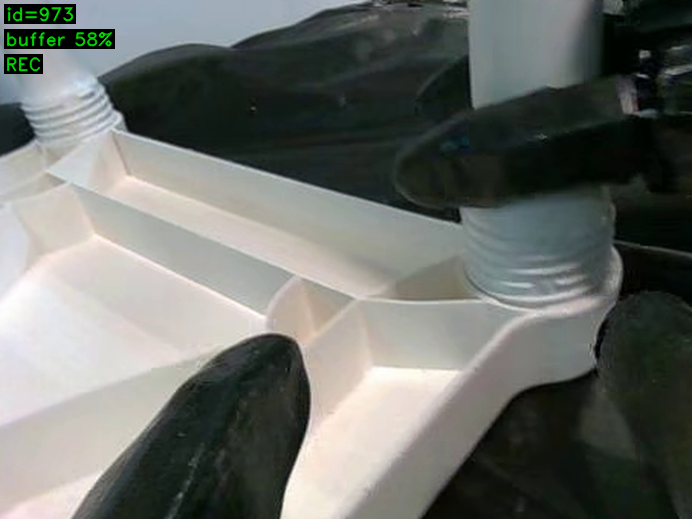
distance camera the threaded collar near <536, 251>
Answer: approximately 17.0 centimetres
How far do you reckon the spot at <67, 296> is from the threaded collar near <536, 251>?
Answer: approximately 21.3 centimetres
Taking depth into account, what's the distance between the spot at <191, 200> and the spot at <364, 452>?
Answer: approximately 19.4 centimetres
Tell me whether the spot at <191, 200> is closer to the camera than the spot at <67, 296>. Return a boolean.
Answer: false
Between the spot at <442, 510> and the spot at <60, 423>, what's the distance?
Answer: approximately 11.9 centimetres
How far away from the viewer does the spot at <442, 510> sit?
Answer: approximately 17.2 centimetres
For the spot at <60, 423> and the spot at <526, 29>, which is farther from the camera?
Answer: the spot at <60, 423>
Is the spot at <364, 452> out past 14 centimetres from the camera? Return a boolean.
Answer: true
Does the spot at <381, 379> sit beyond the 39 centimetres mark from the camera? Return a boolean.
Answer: false
